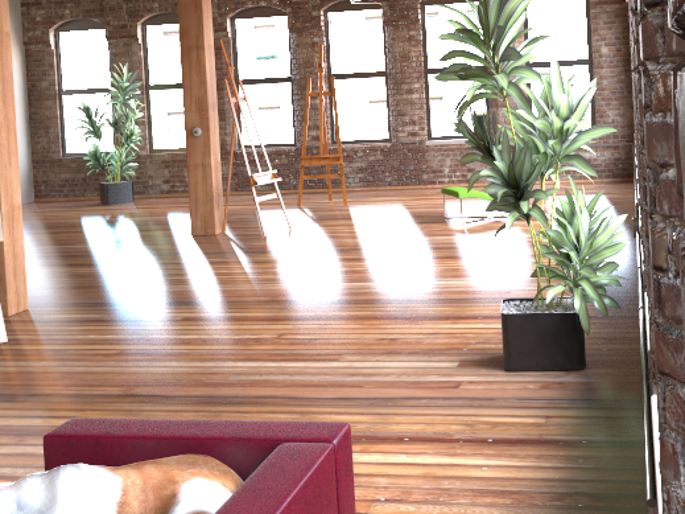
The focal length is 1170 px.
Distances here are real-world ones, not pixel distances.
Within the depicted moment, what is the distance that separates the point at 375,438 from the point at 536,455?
28.9 inches

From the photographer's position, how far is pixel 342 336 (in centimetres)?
732

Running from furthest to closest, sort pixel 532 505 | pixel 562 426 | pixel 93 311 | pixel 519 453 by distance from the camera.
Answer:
pixel 93 311, pixel 562 426, pixel 519 453, pixel 532 505

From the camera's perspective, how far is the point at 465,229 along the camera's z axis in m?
12.1

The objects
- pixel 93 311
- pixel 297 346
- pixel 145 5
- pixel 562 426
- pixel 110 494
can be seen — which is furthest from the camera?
pixel 145 5

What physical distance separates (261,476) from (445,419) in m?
2.60

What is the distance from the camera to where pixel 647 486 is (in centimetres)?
341

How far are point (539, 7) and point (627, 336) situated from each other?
34.5 ft

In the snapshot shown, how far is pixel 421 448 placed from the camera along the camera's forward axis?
504 centimetres

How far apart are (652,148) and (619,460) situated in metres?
3.25

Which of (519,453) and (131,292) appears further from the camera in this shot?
(131,292)

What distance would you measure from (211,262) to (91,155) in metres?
7.29

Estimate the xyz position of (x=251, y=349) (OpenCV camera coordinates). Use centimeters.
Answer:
(-54, 55, 710)

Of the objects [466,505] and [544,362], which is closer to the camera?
[466,505]

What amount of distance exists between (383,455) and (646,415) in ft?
4.13

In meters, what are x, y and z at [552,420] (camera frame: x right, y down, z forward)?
(0.93, 0.72, 5.32)

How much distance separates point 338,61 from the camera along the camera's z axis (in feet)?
56.9

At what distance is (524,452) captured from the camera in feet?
16.1

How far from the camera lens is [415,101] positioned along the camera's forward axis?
17.0 m

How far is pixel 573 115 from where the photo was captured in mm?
5859

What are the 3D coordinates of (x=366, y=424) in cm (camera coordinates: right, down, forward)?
(11, 75, 542)

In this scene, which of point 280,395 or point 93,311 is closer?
point 280,395

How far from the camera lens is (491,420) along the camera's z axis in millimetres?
5374
